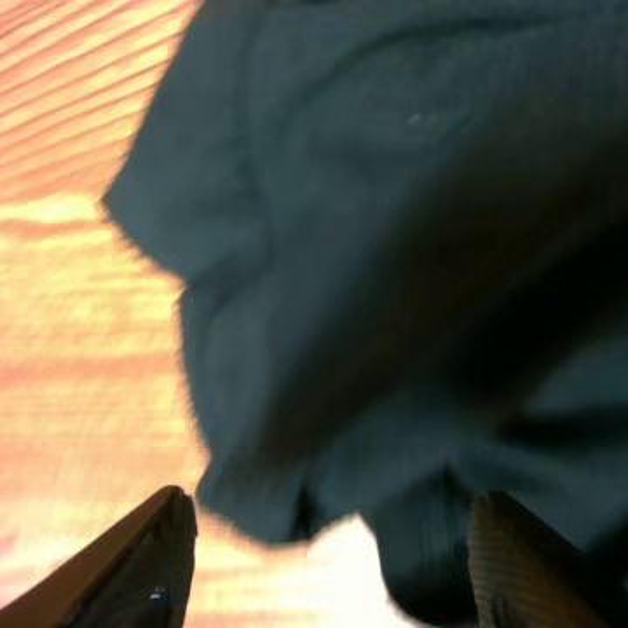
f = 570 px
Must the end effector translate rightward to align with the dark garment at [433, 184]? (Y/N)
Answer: Y
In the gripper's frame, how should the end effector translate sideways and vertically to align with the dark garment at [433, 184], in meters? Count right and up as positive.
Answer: 0.034, 0.031
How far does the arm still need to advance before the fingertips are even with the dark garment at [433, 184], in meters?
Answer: 0.119
